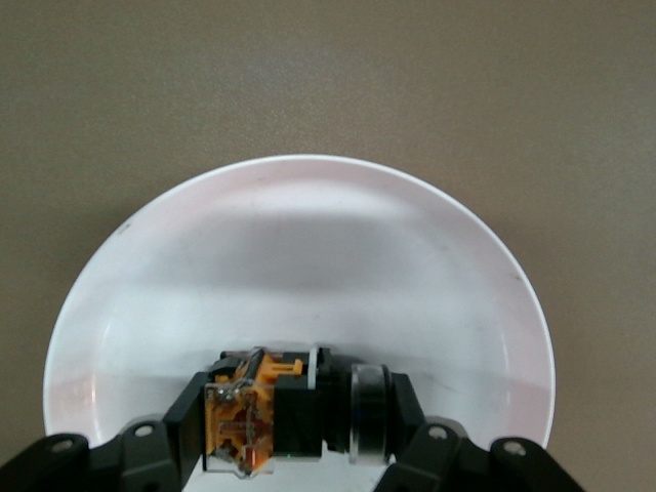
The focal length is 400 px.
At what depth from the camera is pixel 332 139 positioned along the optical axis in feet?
0.489

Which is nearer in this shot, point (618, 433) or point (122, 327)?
point (122, 327)

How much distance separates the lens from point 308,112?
0.147 metres

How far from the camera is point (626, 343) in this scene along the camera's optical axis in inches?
6.70

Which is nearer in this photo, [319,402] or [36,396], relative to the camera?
[319,402]

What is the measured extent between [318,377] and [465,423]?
0.073 m

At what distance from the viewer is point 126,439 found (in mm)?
109

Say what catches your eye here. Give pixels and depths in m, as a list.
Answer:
- orange switch (291, 415): 0.134 m

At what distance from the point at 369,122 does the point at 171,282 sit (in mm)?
96

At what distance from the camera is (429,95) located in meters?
0.149

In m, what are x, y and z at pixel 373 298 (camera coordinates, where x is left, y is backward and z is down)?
(-0.017, -0.157, 0.020)

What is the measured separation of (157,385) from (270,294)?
2.28 inches

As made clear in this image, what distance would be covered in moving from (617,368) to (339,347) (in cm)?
12.3

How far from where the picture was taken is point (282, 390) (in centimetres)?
13.3

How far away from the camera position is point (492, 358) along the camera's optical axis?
0.523 feet

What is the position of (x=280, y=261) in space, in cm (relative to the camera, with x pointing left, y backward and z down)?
(1.9, -15.2, 0.5)

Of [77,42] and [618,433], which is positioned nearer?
[77,42]

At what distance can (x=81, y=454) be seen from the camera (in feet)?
0.338
